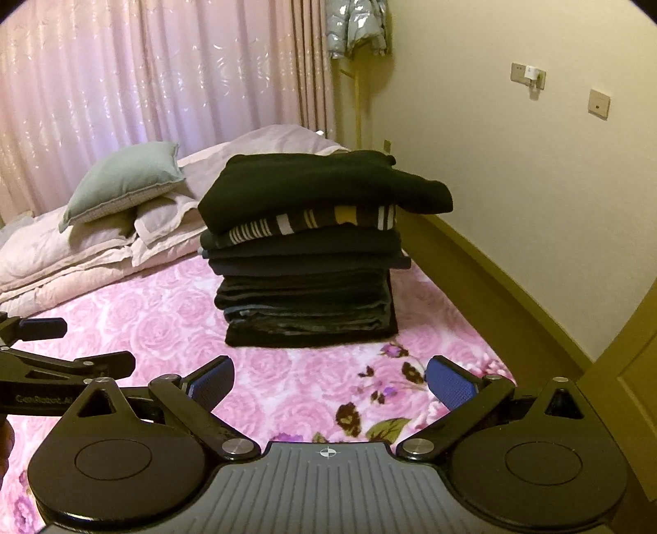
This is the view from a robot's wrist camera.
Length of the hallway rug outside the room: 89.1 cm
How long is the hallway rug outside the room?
The hallway rug is 89.1 cm long.
In terms of depth, which comes first from the camera: pixel (228, 77) or pixel (117, 170)? Use a full sentence.
Of pixel (228, 77) and pixel (117, 170), nearest the camera position is pixel (117, 170).
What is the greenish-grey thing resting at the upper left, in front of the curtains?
It is a cushion with a pointed corner.
Distance of pixel (563, 126) relative to the pink rose-patterned bedspread @ (156, 321) (inches)? Use a full sentence.
Between the pink rose-patterned bedspread @ (156, 321) and pixel (563, 126), the distance is 61.8 inches.
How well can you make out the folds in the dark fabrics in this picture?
Only partly; the dark areas lose detail.
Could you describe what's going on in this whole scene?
A tall stack of dark folded clothes sits on a bed with a pink floral cover in a bedroom. Pillows and pale, shiny curtains are behind it, with a plain wall and wall switches on the right. Black and grey gripper parts fill the bottom of the view.
From the viewpoint of this shot, is the pink rose-patterned bedspread @ (156, 321) under 12 inches away?
No
